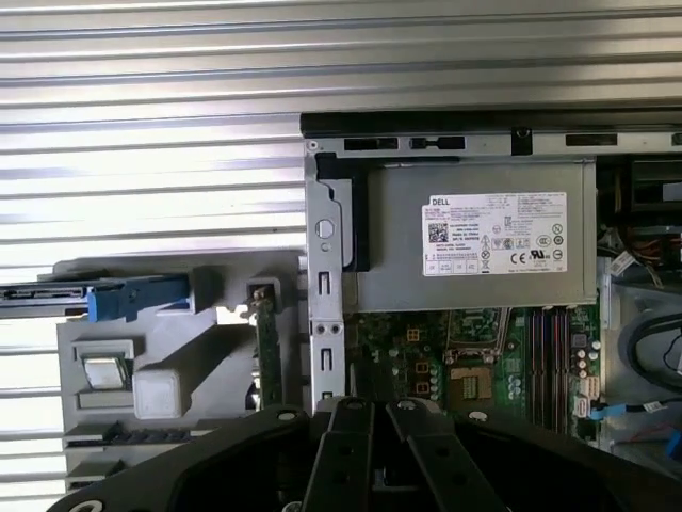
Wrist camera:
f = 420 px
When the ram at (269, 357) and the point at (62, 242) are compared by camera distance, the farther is the point at (62, 242).
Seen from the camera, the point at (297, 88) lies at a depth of 36.9 cm.
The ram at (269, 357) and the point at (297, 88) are 23.2 cm apart.
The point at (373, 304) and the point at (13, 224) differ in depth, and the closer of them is the point at (373, 304).
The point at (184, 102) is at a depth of 37.0 cm.
